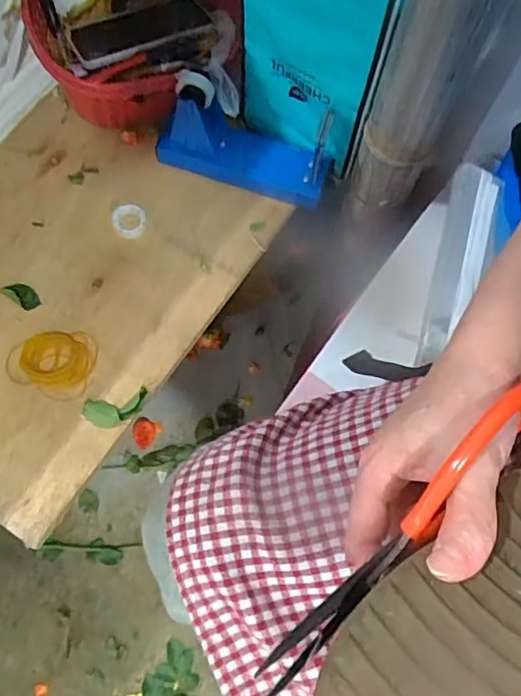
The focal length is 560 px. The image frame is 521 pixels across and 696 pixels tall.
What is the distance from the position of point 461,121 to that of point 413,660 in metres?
0.572

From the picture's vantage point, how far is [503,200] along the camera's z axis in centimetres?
56.9

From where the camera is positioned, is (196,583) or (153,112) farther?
(153,112)

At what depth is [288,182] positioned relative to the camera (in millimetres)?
650

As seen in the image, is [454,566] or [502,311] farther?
[502,311]

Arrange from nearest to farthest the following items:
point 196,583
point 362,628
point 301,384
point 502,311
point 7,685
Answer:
point 362,628
point 502,311
point 196,583
point 301,384
point 7,685

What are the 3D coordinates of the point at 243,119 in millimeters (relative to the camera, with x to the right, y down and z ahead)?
(-20, -277, 676)

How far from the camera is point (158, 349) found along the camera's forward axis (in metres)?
0.616

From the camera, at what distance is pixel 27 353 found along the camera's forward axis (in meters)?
0.611

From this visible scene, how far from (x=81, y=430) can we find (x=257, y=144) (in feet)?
1.246

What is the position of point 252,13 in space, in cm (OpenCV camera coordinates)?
(-0.7, -32.5, 53.7)

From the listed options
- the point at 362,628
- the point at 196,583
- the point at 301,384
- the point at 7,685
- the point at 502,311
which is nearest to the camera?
the point at 362,628

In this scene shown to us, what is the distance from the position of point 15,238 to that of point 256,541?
1.552ft

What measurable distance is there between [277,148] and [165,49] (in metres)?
0.162

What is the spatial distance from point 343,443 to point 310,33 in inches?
14.94

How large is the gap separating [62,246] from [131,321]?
0.130 metres

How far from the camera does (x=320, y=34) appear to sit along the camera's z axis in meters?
0.510

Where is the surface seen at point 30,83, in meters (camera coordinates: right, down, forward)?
(-0.278, -0.319, 0.680)

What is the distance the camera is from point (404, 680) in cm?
21.3

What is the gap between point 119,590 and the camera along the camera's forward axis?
839 mm

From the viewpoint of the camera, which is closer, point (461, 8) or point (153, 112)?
point (461, 8)

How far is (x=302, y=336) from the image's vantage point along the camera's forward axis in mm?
962

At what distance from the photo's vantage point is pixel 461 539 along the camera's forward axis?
0.233 meters
